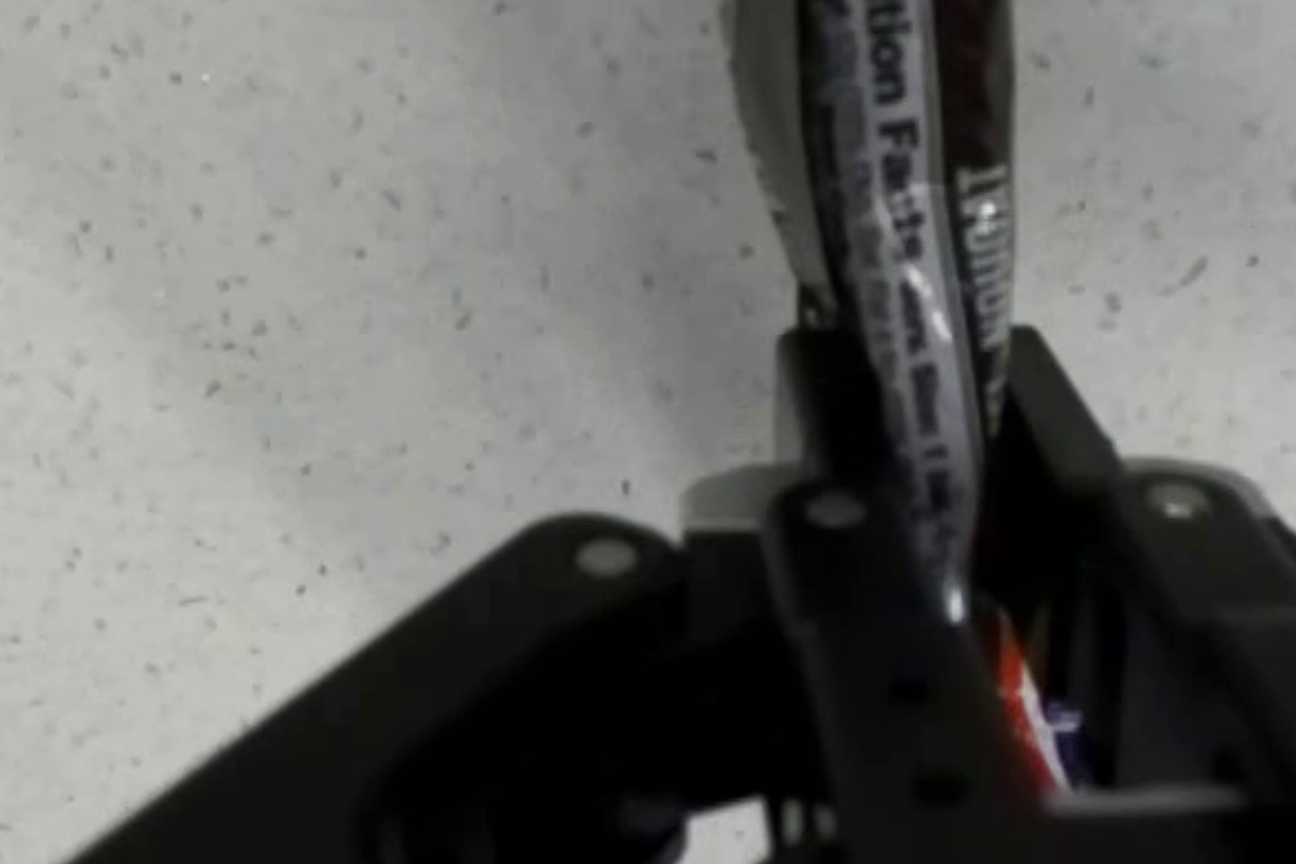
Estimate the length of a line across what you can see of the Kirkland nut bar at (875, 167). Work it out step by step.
Physical span ≈ 2.3 cm
Edge pixels: (759, 172), (1009, 163)
Span in the image = sqrt((1009 - 759)^2 + (172 - 163)^2) = 250 px
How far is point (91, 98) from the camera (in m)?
0.255
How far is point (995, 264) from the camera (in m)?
0.143
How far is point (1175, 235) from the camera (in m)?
0.213
